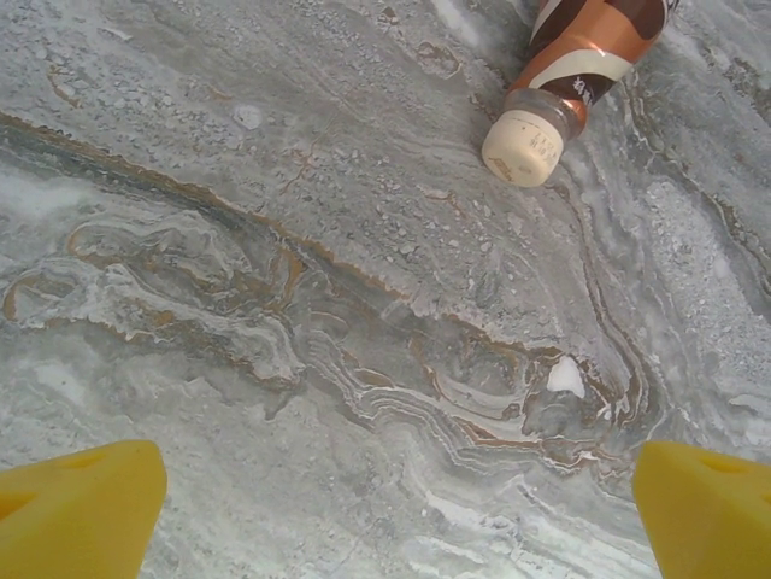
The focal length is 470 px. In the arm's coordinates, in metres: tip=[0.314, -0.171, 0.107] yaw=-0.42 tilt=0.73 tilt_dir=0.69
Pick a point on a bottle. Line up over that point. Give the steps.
Bottle: pixel (587, 42)
Going straight down, the gripper lands at: (308, 427)
Offset right in the image: about 0.102 m
Offset up in the image: about 0.156 m
Image right, in the arm's axes = (cos(yaw), sin(yaw)) = (cos(-0.42), sin(-0.42)) = (0.913, -0.408)
Image up, in the arm's axes = (-sin(yaw), cos(yaw)) = (0.408, 0.913)
Move = offset right * image right + offset up * image up = 0.102 * (0.913, -0.408) + 0.156 * (0.408, 0.913) = (0.157, 0.101) m
Goal = tip + move = (0.314, -0.171) + (0.157, 0.101) = (0.471, -0.070) m
Length of the move = sqrt(0.157^2 + 0.101^2) = 0.187 m
Lined up already (within 0.02 m)? 0.187 >= 0.02, so no
